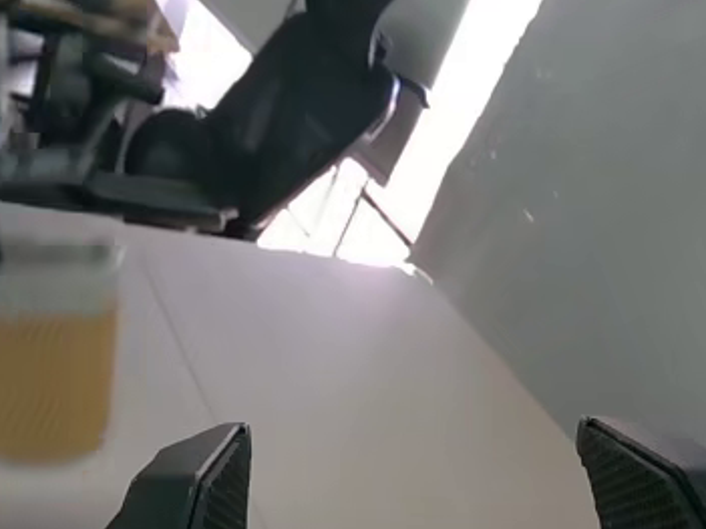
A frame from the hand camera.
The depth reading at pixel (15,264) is thirty-two centimetres.
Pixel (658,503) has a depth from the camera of eight centimetres.
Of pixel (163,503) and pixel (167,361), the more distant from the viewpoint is pixel (167,361).
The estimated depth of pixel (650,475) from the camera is eight centimetres.
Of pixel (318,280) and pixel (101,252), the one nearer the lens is pixel (101,252).
